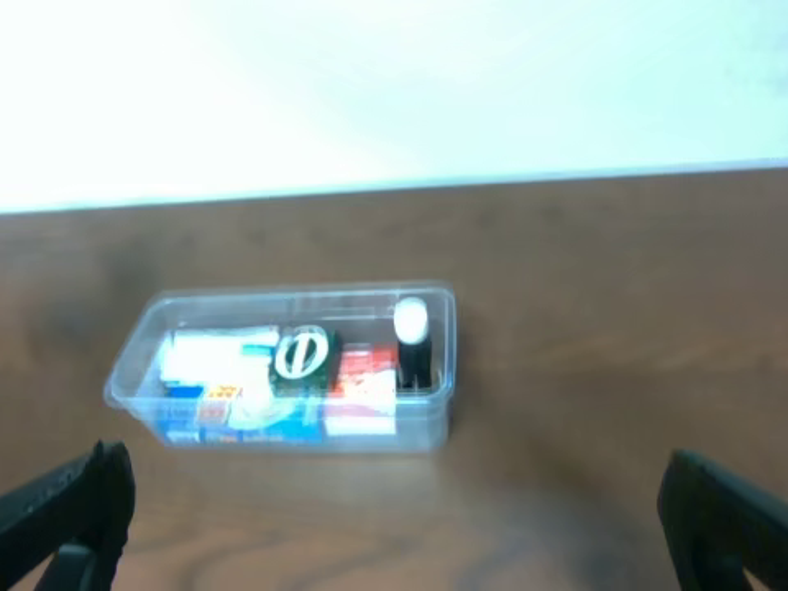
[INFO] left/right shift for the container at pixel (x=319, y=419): 3 in to the left.
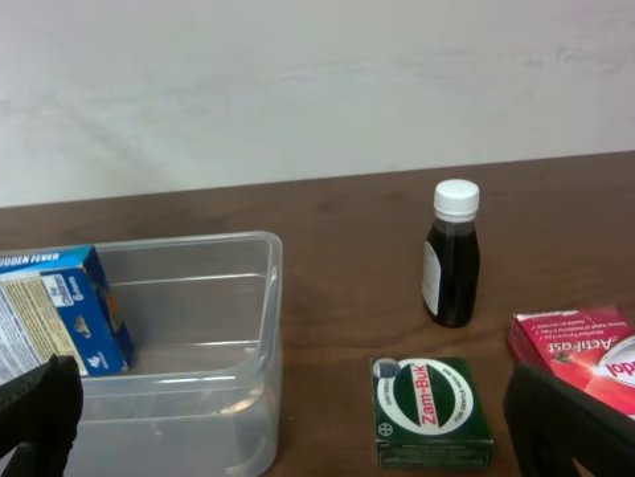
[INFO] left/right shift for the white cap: 4 in to the right.
